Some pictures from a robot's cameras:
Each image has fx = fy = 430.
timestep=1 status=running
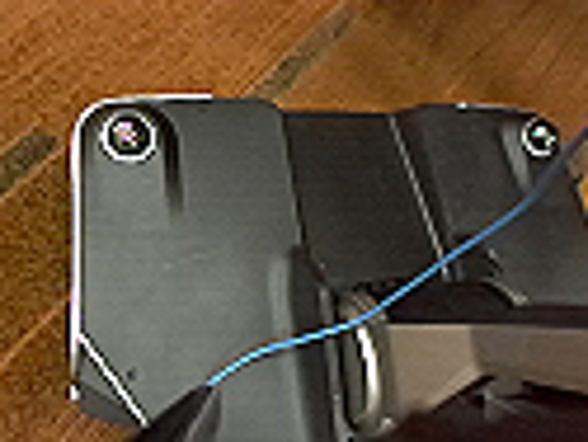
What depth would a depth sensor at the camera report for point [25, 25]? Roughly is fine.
0.71 m
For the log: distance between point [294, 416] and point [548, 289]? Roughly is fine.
0.37 m
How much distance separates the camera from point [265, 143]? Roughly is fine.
0.48 m
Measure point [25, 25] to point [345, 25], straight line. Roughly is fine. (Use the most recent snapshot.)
0.60 m
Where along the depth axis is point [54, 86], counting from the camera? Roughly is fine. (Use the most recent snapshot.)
0.71 m
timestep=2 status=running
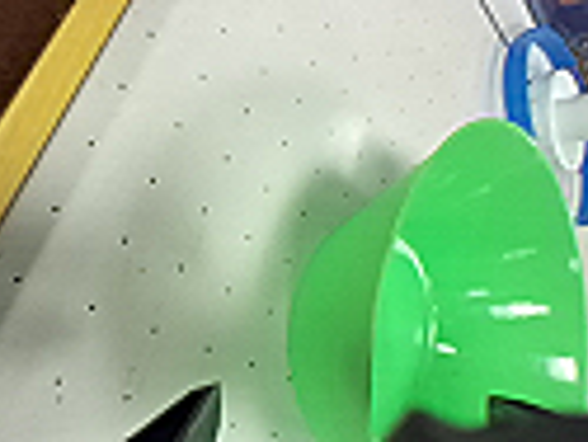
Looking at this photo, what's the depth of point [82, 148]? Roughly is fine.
0.14 m
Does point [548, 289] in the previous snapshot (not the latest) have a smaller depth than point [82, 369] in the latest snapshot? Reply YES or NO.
NO
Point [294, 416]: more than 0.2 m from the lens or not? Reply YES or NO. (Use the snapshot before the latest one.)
YES
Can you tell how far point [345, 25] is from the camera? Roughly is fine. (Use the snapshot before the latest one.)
0.89 m
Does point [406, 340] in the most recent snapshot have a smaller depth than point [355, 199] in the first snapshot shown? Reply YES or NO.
YES
